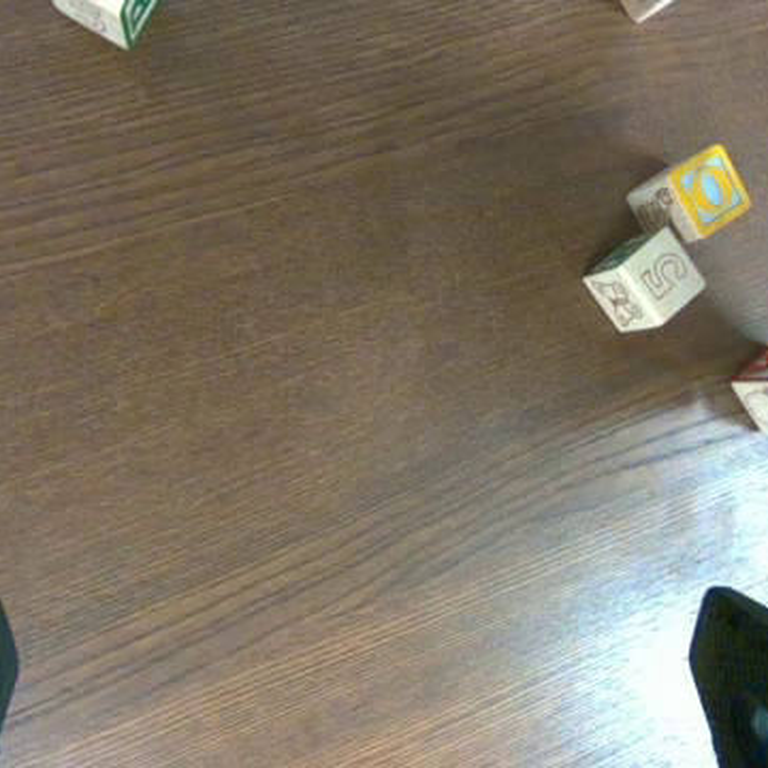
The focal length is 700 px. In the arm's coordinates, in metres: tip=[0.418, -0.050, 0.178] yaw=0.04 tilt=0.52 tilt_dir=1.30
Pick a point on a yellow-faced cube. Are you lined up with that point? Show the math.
Yellow-faced cube: at (694, 199)
Going straight down, the gripper lands at: (277, 486)
Offset right in the picture ≈ 0.170 m
Offset up in the picture ≈ 0.119 m
Picture right, in the arm's axes = (cos(yaw), sin(yaw)) = (cos(0.04), sin(0.04)) = (0.999, 0.040)
Picture up, in the arm's axes = (-sin(yaw), cos(yaw)) = (-0.040, 0.999)
Move = offset right × picture right + offset up × picture up = 0.170 × (0.999, 0.040) + 0.119 × (-0.040, 0.999) = (0.165, 0.126) m
New position = tip + move = (0.418, -0.050) + (0.165, 0.126) = (0.583, 0.076) m
Distance to move = √(0.165² + 0.126²) = 0.208 m
Lined up (within 0.02 m)? 0.208 ≥ 0.02, so no
